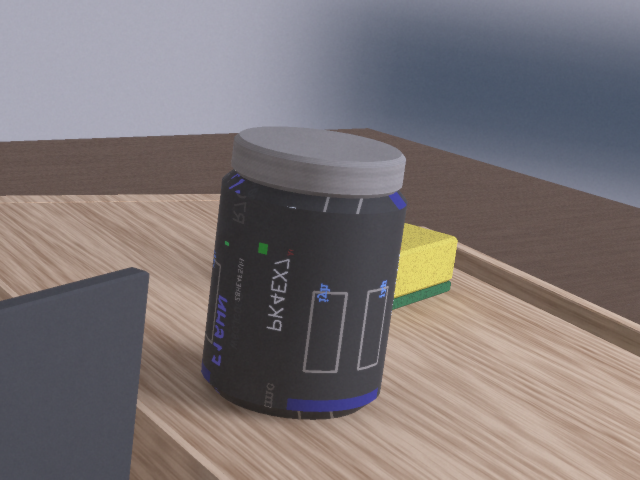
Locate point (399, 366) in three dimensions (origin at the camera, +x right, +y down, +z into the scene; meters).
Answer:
(0.037, 0.059, 0.669)

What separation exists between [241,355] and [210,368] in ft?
0.07

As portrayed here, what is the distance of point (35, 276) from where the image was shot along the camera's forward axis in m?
0.74

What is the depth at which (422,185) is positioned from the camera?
5915mm

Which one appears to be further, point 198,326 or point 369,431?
point 198,326

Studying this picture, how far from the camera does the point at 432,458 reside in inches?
22.25

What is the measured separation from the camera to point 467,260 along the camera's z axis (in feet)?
3.22

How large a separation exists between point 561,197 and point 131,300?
5659 mm

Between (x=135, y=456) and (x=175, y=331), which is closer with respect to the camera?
(x=135, y=456)

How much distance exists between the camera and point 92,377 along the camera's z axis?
0.48 m

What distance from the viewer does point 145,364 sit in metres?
0.63

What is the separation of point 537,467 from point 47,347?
0.710ft

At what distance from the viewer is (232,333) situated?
0.58m

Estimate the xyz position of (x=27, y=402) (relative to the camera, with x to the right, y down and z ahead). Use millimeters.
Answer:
(-92, 51, 451)

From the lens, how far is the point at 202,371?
1.995 feet

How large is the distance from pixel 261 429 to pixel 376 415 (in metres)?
0.06

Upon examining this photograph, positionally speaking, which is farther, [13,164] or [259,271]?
[13,164]
